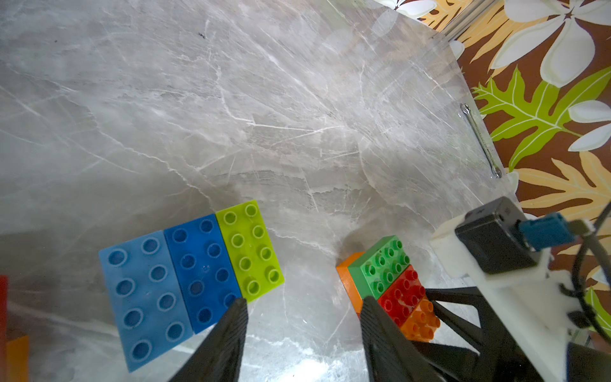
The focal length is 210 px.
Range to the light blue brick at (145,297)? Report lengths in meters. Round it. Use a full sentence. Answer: The estimated depth of the light blue brick at (145,297) from the camera is 0.12 m.
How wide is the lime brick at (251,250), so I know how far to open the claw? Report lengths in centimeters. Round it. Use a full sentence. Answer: The lime brick at (251,250) is roughly 3 cm across.
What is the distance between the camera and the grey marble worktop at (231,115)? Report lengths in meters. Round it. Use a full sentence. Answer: Along the camera's viewing axis, the grey marble worktop at (231,115) is 0.22 m out.
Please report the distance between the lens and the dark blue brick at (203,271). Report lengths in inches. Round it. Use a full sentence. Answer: The camera is separated from the dark blue brick at (203,271) by 5 in.
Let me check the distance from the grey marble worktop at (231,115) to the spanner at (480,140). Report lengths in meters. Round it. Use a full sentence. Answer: The 3D distance between the grey marble worktop at (231,115) and the spanner at (480,140) comes to 0.56 m.
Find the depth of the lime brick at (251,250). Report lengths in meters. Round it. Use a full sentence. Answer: The camera is separated from the lime brick at (251,250) by 0.16 m.
